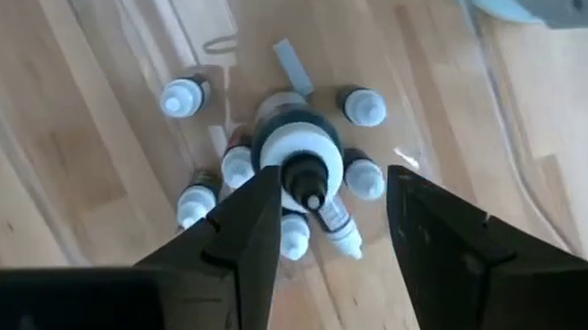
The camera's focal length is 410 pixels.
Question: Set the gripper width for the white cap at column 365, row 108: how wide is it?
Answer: 0.8 in

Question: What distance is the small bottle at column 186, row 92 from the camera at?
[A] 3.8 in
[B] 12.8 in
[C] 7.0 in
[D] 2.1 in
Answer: [C] 7.0 in

